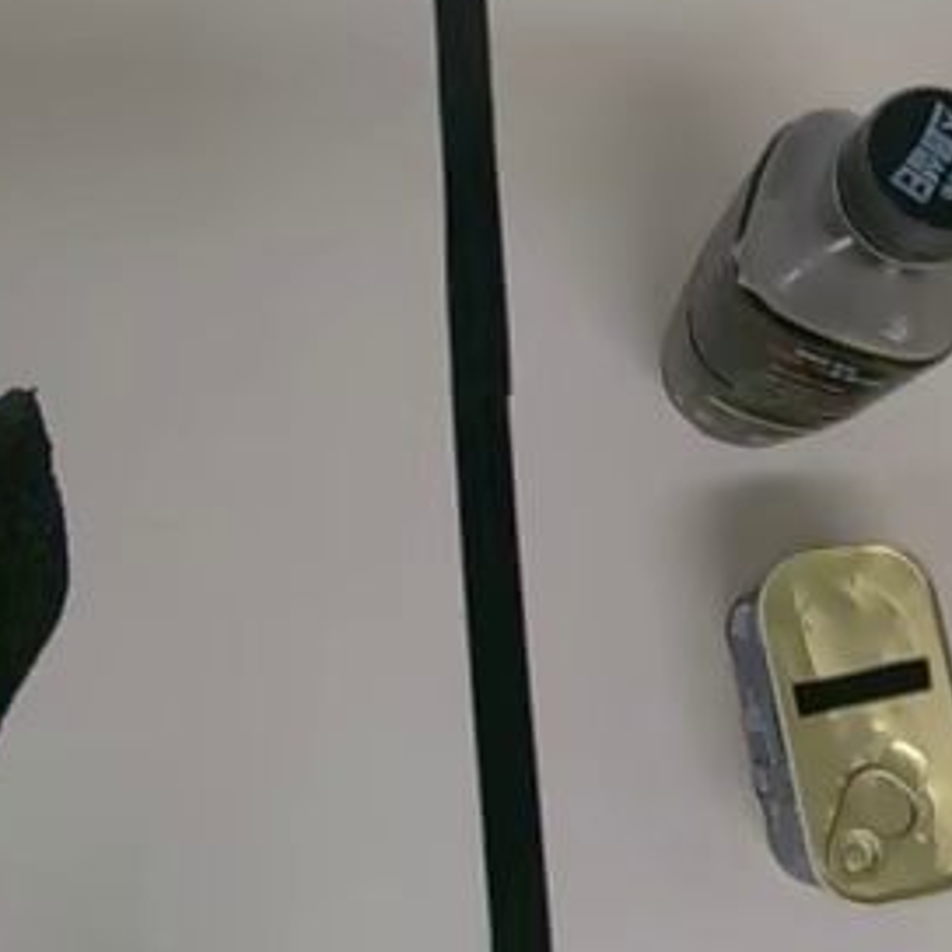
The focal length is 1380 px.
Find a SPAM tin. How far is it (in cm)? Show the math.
Location: (873, 726)
Endpoints: (812, 549), (894, 900)
Span in pixels = √((894 − 812)² + (900 − 549)²) = 360 px
Real span ≈ 10.0 cm
Depth = focal length × real span / span in pixels = 1380 × 10.0 / 360 = 38.3 cm
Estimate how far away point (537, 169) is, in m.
0.482
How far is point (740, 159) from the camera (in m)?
0.499
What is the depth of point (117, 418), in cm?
42.7
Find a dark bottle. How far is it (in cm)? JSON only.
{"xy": [803, 323], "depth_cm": 35.6}
